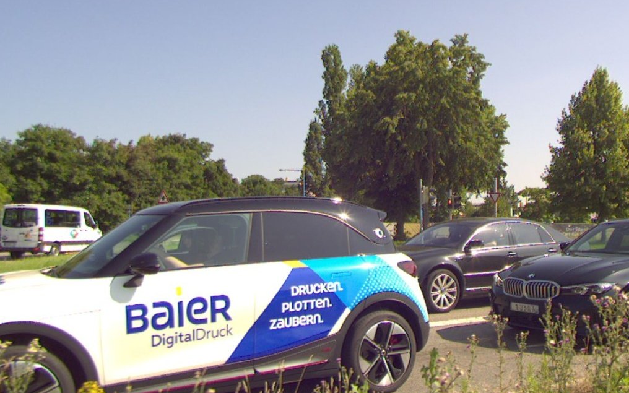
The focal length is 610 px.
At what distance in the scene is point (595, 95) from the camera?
124 ft

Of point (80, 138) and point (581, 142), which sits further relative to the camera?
point (80, 138)

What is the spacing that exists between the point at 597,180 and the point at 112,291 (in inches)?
1446

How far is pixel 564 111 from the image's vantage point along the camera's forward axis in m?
38.1

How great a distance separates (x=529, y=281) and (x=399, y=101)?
99.0 feet

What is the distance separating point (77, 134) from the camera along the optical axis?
76.1m

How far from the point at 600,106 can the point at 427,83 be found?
10.7 m

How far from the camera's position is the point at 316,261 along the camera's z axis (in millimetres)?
4916

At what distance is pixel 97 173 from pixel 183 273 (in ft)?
226

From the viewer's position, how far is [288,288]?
4722mm

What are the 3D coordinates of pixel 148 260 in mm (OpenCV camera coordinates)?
(-1111, 414, 4199)

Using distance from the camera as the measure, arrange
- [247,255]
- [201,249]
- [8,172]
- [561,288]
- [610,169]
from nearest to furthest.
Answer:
[247,255]
[201,249]
[561,288]
[610,169]
[8,172]

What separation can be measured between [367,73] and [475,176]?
11.8 meters

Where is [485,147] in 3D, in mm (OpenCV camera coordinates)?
(10774, -2959, 37800)

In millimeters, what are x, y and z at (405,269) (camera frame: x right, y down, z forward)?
(809, 617, 5310)

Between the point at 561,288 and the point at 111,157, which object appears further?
the point at 111,157

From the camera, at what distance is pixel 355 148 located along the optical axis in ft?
128

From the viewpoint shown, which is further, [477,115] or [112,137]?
[112,137]

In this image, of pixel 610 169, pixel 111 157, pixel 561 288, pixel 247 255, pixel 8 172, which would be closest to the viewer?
pixel 247 255

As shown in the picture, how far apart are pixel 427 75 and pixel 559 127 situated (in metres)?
9.34

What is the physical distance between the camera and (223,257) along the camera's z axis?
15.6 ft

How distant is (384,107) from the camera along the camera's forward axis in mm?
39313

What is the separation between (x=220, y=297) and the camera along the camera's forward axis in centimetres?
447
